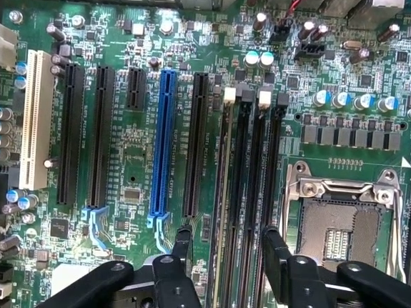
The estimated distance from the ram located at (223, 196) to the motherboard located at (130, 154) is 67 mm.
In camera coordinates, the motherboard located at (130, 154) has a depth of 185 mm.
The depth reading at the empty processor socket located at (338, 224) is 178 mm.
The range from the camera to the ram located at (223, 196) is 180 mm.
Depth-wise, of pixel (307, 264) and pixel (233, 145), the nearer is pixel (307, 264).
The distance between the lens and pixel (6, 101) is 186 mm.
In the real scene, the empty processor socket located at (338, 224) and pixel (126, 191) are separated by 139 mm, point to point.
